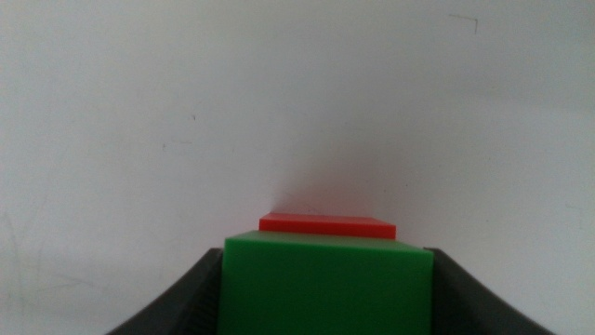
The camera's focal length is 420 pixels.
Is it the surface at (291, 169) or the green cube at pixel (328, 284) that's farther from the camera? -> the surface at (291, 169)
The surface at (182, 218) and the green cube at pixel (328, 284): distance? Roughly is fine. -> about 11 centimeters
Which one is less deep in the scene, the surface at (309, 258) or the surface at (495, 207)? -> the surface at (309, 258)
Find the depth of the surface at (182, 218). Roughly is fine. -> about 20 centimeters
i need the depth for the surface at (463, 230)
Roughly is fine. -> about 20 centimeters
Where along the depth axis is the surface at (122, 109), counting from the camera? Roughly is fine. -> about 20 centimeters
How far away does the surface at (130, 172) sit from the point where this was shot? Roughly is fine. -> about 20 centimeters
